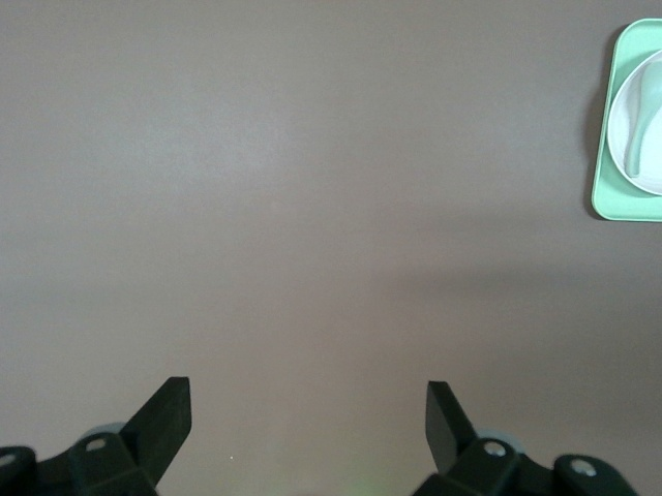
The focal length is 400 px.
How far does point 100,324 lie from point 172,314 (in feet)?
0.390

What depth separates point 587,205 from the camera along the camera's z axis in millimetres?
581

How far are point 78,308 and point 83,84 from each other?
0.339 metres

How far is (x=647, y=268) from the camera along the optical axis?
1.953 ft

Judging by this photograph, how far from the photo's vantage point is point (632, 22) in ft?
1.764

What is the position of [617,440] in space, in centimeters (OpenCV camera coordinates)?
(45.8, 30.6, 64.5)

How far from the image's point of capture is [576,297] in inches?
23.84

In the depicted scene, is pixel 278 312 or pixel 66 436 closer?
pixel 278 312

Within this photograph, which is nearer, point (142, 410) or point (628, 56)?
point (142, 410)

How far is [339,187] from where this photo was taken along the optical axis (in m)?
0.586

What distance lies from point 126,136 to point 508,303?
620 mm

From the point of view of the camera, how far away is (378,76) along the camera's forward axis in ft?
1.829

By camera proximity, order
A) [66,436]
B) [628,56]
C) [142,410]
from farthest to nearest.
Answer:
1. [66,436]
2. [628,56]
3. [142,410]

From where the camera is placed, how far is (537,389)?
0.633 meters

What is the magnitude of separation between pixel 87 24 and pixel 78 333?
46.1cm

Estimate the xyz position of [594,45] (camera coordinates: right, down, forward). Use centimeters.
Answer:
(35.5, -28.3, 54.3)

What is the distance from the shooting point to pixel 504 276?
1.979 feet
